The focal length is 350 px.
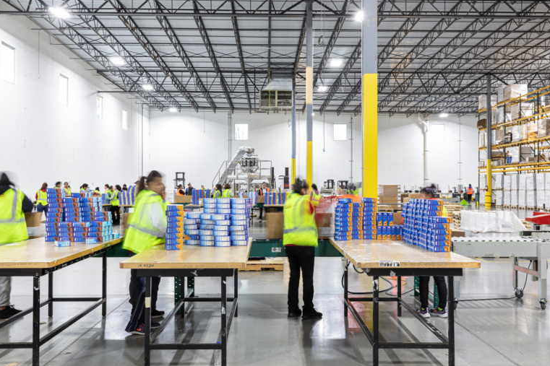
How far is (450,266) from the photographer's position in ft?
10.9

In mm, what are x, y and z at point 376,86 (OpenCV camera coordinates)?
(1953, -1854, 6777)

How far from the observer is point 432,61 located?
20.7 meters

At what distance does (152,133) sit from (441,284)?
2880 centimetres

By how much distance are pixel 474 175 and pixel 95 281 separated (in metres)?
33.2

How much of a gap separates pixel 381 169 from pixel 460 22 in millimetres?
16954

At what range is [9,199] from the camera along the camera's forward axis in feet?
15.1

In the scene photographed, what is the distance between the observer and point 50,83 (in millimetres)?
16429

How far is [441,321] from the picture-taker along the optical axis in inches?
197

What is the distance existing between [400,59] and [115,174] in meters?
19.4

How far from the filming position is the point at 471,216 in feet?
20.3

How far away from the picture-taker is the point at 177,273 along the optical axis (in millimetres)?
3264

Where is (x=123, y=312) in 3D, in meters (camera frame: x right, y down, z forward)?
(-2.26, 1.94, 5.25)

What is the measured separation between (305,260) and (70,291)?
179 inches

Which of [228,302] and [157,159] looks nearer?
[228,302]

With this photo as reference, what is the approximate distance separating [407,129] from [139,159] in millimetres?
23453

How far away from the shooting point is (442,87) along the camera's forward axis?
2418 centimetres

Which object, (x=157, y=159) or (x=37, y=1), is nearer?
(x=37, y=1)

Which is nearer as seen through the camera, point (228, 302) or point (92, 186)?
point (228, 302)

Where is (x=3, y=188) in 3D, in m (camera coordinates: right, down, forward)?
(-3.51, 0.07, 4.56)

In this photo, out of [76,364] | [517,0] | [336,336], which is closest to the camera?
[76,364]

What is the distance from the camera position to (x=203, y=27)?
15.8 meters

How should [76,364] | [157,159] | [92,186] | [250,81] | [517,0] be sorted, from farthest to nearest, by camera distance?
1. [157,159]
2. [250,81]
3. [92,186]
4. [517,0]
5. [76,364]
